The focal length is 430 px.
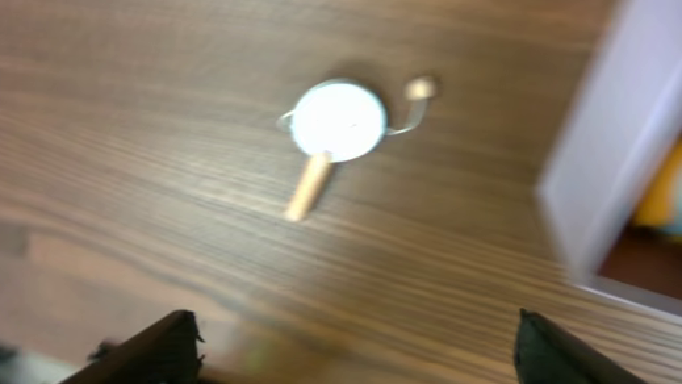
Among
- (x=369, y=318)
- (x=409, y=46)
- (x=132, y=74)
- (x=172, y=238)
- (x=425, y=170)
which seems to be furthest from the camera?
(x=172, y=238)

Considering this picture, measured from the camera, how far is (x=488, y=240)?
0.878ft

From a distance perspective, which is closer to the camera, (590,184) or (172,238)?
(590,184)

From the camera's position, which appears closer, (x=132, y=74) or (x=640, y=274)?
(x=640, y=274)

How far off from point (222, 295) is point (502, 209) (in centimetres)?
23.3

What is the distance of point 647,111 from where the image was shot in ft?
0.478

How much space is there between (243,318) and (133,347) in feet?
0.992

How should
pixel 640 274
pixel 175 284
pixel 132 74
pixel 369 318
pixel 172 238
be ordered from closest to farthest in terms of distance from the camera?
1. pixel 640 274
2. pixel 132 74
3. pixel 369 318
4. pixel 172 238
5. pixel 175 284

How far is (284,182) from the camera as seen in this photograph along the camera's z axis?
0.292 meters

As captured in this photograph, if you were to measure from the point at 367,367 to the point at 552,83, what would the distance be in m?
0.255

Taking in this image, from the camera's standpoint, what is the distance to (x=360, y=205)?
0.929 ft

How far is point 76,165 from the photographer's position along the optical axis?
0.339 metres

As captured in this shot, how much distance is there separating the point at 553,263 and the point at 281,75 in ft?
0.672

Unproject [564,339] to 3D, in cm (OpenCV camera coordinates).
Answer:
(4.0, 2.7, 7.5)

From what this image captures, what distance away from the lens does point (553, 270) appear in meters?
0.264

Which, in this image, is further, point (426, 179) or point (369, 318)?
point (369, 318)

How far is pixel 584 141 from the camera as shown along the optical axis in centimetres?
20.0

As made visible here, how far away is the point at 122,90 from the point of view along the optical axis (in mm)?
296

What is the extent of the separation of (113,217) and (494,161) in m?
0.297

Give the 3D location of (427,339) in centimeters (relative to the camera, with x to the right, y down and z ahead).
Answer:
(6.5, 11.0, 31.8)

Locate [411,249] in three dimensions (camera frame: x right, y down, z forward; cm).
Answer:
(4.8, 3.8, 28.7)

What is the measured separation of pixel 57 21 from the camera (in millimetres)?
287

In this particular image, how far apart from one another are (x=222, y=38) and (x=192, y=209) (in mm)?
132
